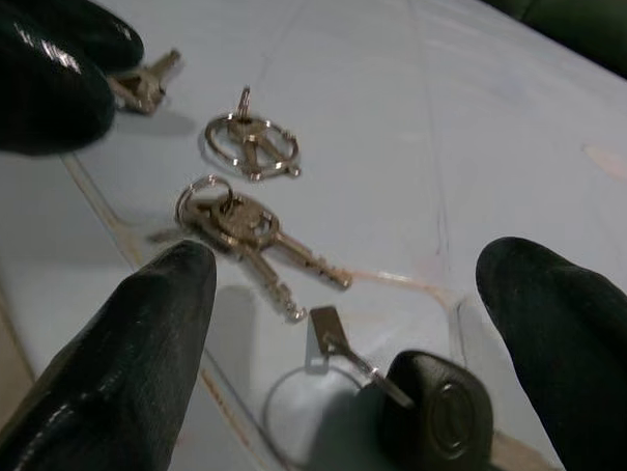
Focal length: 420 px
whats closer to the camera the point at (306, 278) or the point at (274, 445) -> That's the point at (274, 445).
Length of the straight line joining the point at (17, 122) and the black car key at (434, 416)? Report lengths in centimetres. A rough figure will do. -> Close to 12 centimetres.
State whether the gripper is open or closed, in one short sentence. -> The gripper is open.
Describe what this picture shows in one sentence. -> Several small metal keys on rings and a key with a black head lie on a white, tile-like surface, with dark gripper fingers reaching in from the edges.
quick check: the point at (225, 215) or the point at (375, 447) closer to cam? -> The point at (375, 447), by the look of it.
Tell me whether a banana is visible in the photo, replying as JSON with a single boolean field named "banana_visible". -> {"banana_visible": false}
